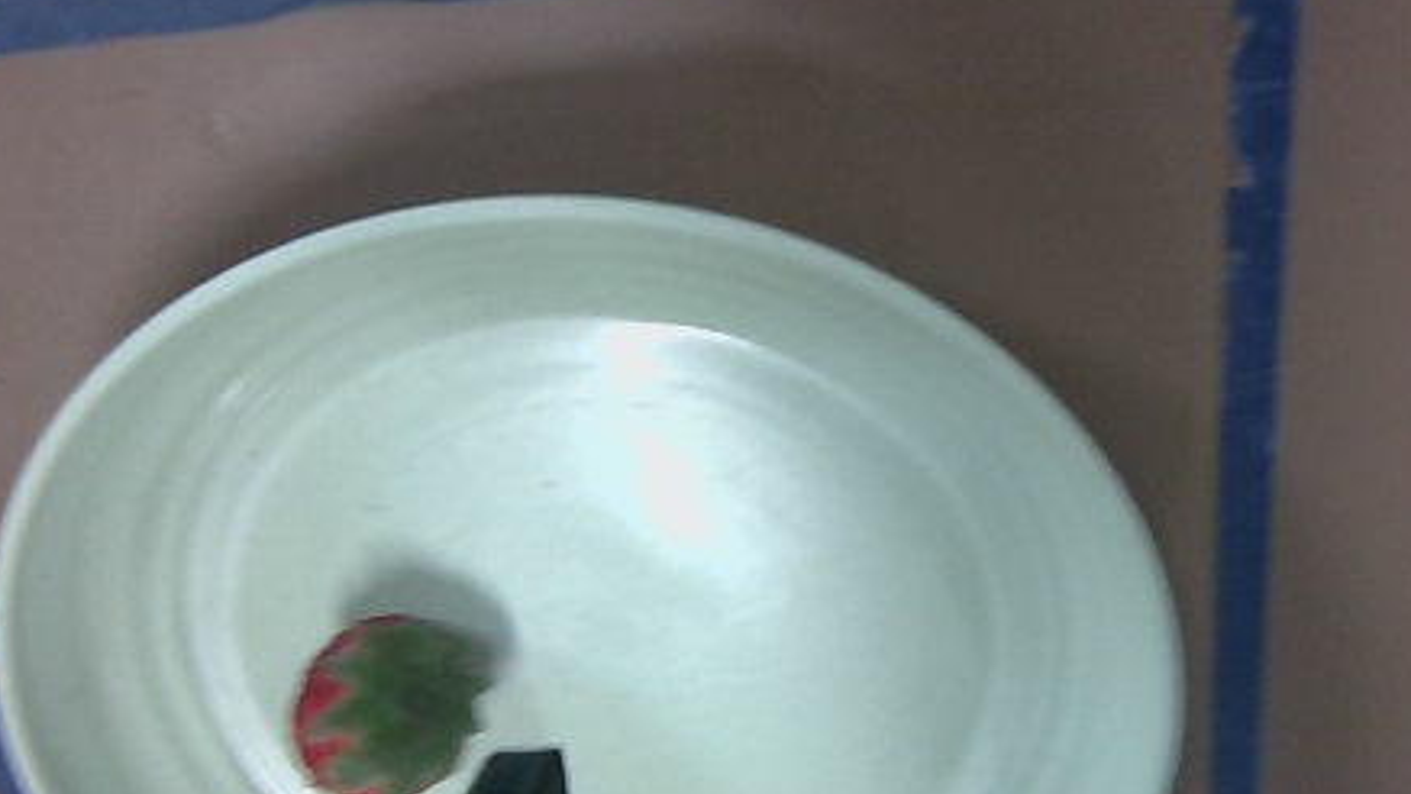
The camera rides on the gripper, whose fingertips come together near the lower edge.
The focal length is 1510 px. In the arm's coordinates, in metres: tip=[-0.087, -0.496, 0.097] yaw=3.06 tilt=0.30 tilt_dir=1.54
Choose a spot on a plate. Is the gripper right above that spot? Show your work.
Plate: at (789, 556)
Going straight down, the gripper lands at: (986, 403)
Gap right in the image ≈ -0.033 m
Gap up in the image ≈ -0.036 m
Image right, in the arm's axes = (cos(yaw), sin(yaw)) = (cos(3.06), sin(3.06)) = (-0.997, 0.082)
Image up, in the arm's axes = (-sin(yaw), cos(yaw)) = (-0.082, -0.997)
Move = gap right * image right + gap up * image up = -0.033 * (-0.997, 0.082) + (-0.036) * (-0.082, -0.997) = (0.036, 0.033) m
New position = tip + move = (-0.087, -0.496) + (0.036, 0.033) = (-0.051, -0.463) m
Distance to move = sqrt(0.036^2 + 0.033^2) = 0.049 m
Lined up (within 0.02 m)? 0.049 >= 0.02, so no
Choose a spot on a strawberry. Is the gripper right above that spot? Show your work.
Strawberry: at (385, 702)
Going straight down, the gripper lands at: (986, 403)
Gap right in the image ≈ -0.098 m
Gap up in the image ≈ -0.049 m
Image right, in the arm's axes = (cos(yaw), sin(yaw)) = (cos(3.06), sin(3.06)) = (-0.997, 0.082)
Image up, in the arm's axes = (-sin(yaw), cos(yaw)) = (-0.082, -0.997)
Move = gap right * image right + gap up * image up = -0.098 * (-0.997, 0.082) + (-0.049) * (-0.082, -0.997) = (0.102, 0.041) m
New position = tip + move = (-0.087, -0.496) + (0.102, 0.041) = (0.015, -0.455) m
Distance to move = sqrt(0.102^2 + 0.041^2) = 0.110 m
Lined up (within 0.02 m)? 0.110 >= 0.02, so no
